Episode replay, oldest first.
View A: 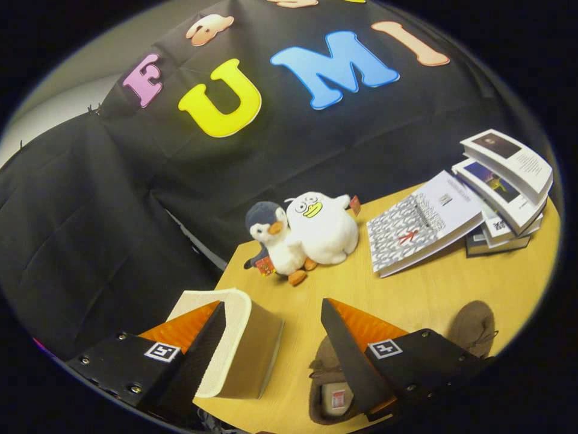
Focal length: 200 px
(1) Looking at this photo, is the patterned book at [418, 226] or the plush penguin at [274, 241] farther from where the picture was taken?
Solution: the plush penguin
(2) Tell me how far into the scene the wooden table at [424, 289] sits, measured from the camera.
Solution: 26.0 cm
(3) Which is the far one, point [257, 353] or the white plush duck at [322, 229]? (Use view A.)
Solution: the white plush duck at [322, 229]
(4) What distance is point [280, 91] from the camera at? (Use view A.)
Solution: 52.0 cm
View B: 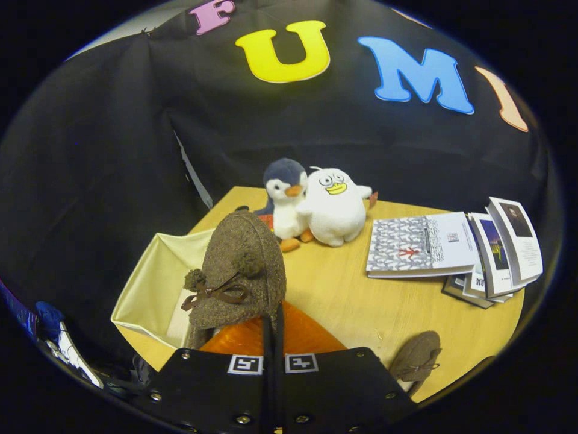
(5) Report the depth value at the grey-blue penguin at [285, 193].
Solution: 42.5 cm
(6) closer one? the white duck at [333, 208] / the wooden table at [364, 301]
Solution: the wooden table
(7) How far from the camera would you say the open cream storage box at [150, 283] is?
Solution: 33.8 cm
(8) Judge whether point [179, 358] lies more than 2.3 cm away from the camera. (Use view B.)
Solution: yep
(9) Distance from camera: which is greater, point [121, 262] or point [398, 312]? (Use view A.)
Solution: point [121, 262]
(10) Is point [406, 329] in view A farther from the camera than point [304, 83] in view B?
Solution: nope
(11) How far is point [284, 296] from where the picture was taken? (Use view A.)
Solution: 45.2 cm
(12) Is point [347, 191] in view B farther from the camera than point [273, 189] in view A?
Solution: nope
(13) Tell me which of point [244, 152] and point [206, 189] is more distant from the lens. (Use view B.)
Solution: point [206, 189]
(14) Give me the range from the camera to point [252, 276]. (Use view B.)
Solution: 12.6 cm
